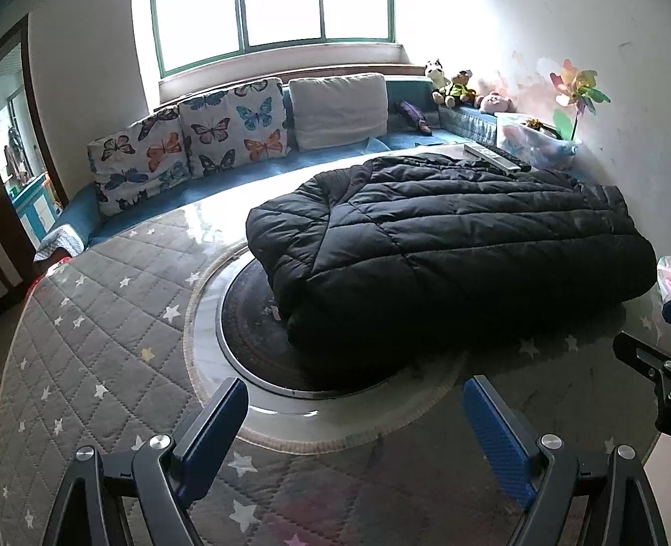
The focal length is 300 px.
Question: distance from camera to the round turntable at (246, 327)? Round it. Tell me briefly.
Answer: Roughly 14 inches from the viewpoint.

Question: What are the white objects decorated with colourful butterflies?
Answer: Cushions

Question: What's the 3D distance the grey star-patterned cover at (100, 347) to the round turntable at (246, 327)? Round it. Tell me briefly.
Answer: Straight line: 10 inches.

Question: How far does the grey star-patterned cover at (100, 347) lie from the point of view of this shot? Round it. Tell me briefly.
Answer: 14 inches, roughly.

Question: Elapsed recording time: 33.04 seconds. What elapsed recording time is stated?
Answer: The stated elapsed recording time is 33.04 seconds.

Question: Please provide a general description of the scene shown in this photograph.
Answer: The photograph shows an indoor room in which a large table stands before a sofa beneath a window. A bulky folded item rests on the table, while cushions and small toys are arranged behind it. Parts of robotic grippers are visible along the lower and right edges.

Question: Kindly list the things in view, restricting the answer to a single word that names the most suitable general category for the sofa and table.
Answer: Furniture

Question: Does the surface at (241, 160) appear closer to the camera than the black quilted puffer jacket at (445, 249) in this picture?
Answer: No.

